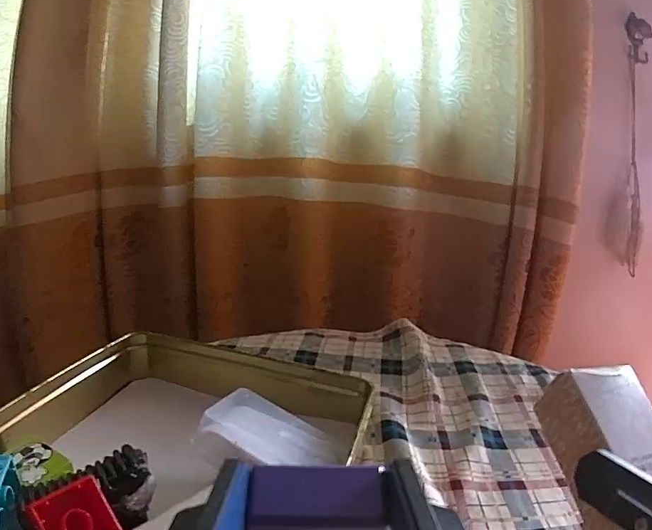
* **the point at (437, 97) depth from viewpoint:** 70cm.
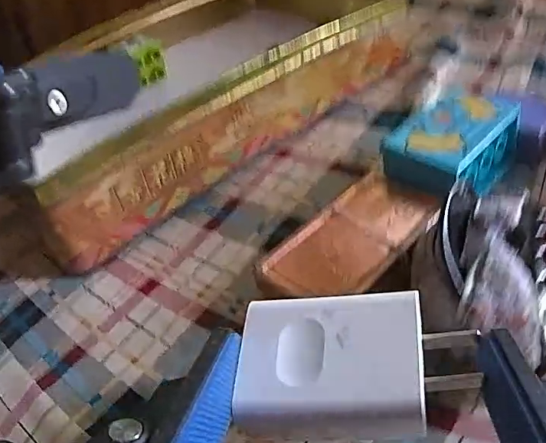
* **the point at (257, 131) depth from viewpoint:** 25cm.
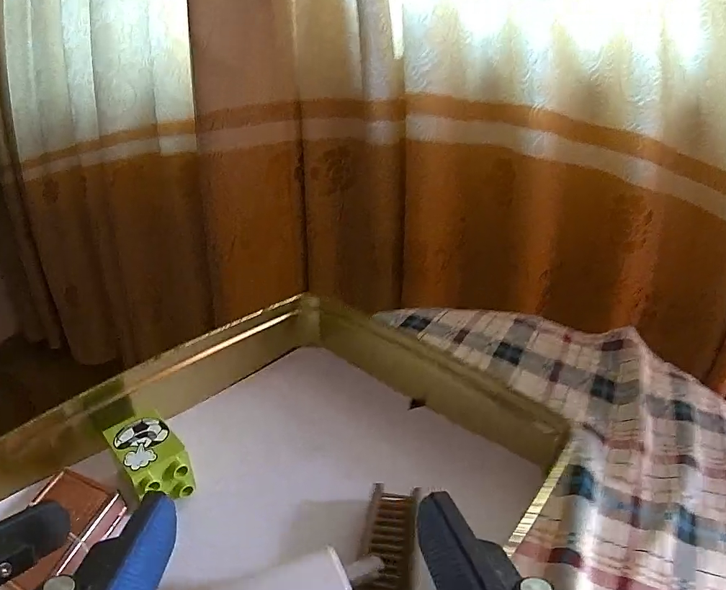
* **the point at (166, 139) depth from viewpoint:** 76cm.
